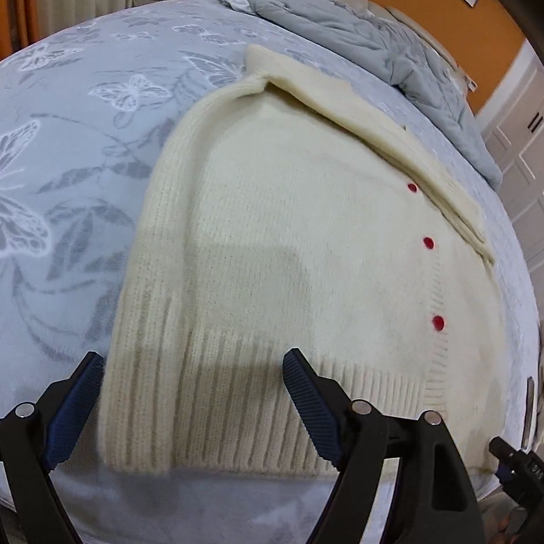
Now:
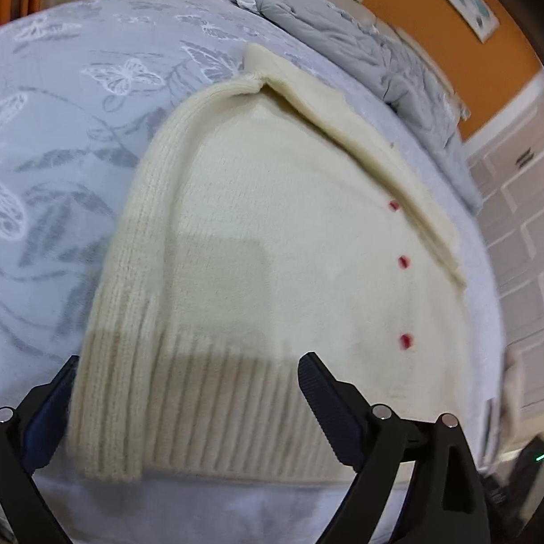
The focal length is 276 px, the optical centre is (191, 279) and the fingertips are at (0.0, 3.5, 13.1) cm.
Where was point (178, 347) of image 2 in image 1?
[205, 344]
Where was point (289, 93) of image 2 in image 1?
[294, 88]
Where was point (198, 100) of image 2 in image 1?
[203, 106]
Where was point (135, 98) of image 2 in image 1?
[143, 112]
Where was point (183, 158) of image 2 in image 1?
[194, 164]
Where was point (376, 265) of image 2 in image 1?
[400, 250]
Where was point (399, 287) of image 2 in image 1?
[425, 269]
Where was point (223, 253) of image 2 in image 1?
[243, 252]
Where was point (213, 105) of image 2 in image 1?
[218, 109]
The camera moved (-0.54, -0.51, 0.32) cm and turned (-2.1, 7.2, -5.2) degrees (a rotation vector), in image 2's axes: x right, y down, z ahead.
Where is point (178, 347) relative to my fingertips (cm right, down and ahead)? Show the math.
In image 1: (205, 344)
Lens distortion: small
With the camera's turn undone = (205, 344) rotated by (2.1, -7.2, 5.2) degrees = (165, 333)
Shift in y = 333 - 347 = -14 px
Pixels from centre = 333 - 279 = 54 px
Depth = (focal length × move down - pixels from centre × move ahead) / shift = (276 × (-0.51) - 54 × 0.32) / (-14) = (-140.76 - 17.28) / (-14) = -158.04 / (-14) = 11.3 cm
Right of the camera = (x - centre x) × depth / focal length = (178 - 191) × 11.3 / 276 = -0.5 cm
Down from the camera = (y - centre y) × depth / focal length = (347 - 279) × 11.3 / 276 = 2.8 cm
From the fingertips = (right, down, depth) - fingertips = (-0.5, 2.8, 11.3) - (0.0, 3.5, 13.1) = (-0.5, -0.7, -1.8) cm
Would closing now pinch that exact spot? maybe
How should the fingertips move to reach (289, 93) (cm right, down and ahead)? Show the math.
In image 1: (294, 88)
Lens distortion: too large to triangulate
Depth ≈ 22.3 cm
Right of the camera ≈ 10.0 cm
Down from the camera ≈ -19.1 cm
From the fingertips = (right, down, depth) - fingertips = (10.0, -19.1, 22.3) - (0.0, 3.5, 13.1) = (10.0, -22.6, 9.2) cm
Would closing now pinch that exact spot? no
